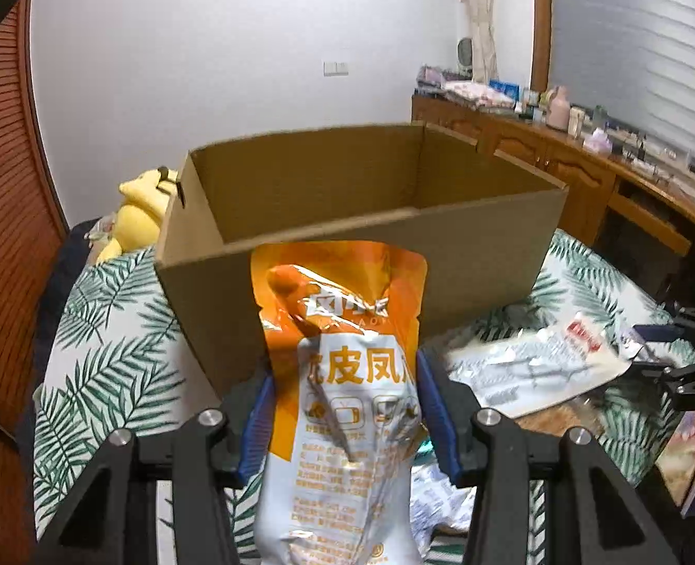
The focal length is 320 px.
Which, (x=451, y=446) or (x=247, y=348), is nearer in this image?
(x=451, y=446)

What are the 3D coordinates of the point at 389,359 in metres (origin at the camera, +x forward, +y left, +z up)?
(0.098, -0.013, -0.024)

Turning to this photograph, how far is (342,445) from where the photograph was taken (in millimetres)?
89

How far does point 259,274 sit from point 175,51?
196.3cm

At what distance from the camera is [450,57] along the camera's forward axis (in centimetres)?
190.6

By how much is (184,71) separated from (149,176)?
42.62 inches

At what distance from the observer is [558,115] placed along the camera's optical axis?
1.253 meters

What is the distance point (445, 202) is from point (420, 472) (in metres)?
0.318

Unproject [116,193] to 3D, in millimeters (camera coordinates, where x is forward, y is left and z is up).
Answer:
(1576, 1462, 546)

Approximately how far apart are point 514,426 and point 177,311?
0.155 metres

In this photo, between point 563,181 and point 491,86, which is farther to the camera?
point 491,86

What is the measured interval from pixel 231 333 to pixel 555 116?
1.853 meters

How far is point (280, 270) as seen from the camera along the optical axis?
10.7cm

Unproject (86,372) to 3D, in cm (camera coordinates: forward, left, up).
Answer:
(21.4, 24.2, -8.5)

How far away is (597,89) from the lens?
1.110 metres

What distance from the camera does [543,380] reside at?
187 millimetres

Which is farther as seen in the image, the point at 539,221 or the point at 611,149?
the point at 611,149

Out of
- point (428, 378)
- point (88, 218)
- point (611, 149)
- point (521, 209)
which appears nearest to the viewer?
point (428, 378)

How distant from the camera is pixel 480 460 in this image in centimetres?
6.4

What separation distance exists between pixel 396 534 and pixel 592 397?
8.72 inches

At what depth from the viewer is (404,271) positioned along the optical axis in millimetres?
118

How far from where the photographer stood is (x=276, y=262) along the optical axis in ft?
0.356

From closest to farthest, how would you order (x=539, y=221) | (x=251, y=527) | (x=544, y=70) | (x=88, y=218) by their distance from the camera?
(x=251, y=527) < (x=539, y=221) < (x=544, y=70) < (x=88, y=218)
